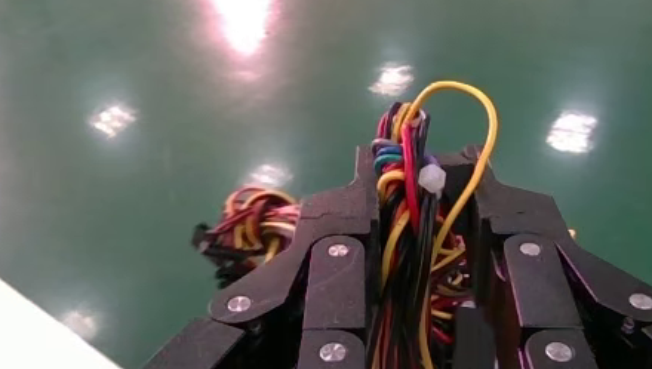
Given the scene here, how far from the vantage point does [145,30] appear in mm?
2942

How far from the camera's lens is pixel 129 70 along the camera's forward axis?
8.692ft

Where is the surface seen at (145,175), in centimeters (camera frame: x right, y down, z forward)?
(-56.6, -3.0, 210.1)

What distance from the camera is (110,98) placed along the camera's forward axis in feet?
8.163

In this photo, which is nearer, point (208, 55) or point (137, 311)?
point (137, 311)

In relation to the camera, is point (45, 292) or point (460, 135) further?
point (460, 135)

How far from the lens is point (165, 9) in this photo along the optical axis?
3.111 meters

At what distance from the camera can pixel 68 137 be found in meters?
2.296

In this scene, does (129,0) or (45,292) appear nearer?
(45,292)

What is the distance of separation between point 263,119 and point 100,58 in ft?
2.894

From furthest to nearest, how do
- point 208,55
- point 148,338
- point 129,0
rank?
1. point 129,0
2. point 208,55
3. point 148,338

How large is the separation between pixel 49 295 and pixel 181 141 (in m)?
0.709

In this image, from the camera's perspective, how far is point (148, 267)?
1778 millimetres

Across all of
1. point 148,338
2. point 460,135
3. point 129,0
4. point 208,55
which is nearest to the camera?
point 148,338

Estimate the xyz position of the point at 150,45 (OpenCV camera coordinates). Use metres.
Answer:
(-0.747, -0.600, 2.817)

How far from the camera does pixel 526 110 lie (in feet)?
7.536

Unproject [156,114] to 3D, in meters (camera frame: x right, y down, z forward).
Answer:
(-0.608, -0.254, 2.385)

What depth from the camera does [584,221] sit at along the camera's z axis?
71.80 inches

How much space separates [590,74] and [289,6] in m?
1.424

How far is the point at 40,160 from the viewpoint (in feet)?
7.176

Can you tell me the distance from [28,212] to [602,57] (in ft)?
7.197

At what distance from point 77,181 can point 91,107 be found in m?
0.454

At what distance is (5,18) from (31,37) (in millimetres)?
282
